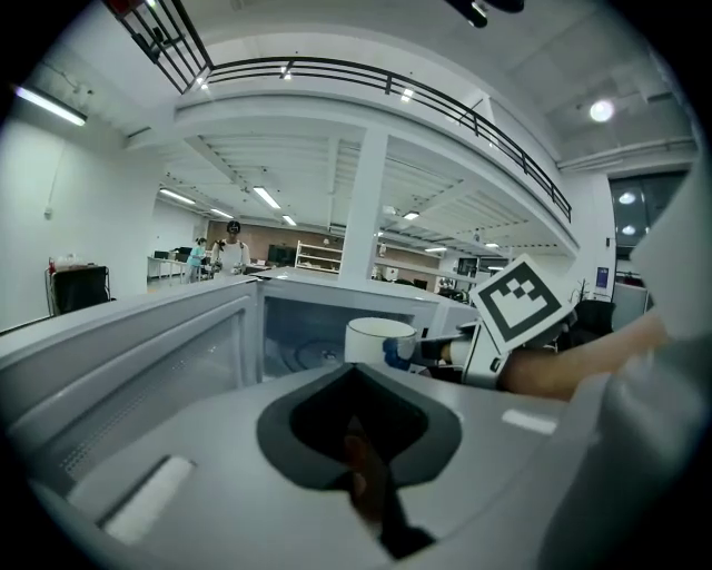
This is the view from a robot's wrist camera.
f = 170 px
**What depth does the camera see the surface at (290,369) at? (in metres) Reply in plain English.**
Measured from the camera, the surface at (290,369) is 0.32 m away.

**What is the Euclidean distance between the surface at (446,150) and the surface at (490,190)? (in metres) Reply in plain English.**
The real-world distance between the surface at (446,150) and the surface at (490,190) is approximately 0.84 m.

**how far away is the surface at (446,150) from the camera in this shot
(in metres) Reply in plain English.**
Along the camera's viewing axis, the surface at (446,150) is 1.28 m out.

**Compute the depth of the surface at (490,190) in camera coordinates. (in metres) Reply in plain English.**
From the lens, the surface at (490,190) is about 1.57 m away.

**Could you tell me how far apart the surface at (315,150) and the surface at (369,209) really are? (in metres) Reply in plain English.**
A string stretched from the surface at (315,150) to the surface at (369,209) would measure 1.48 m.

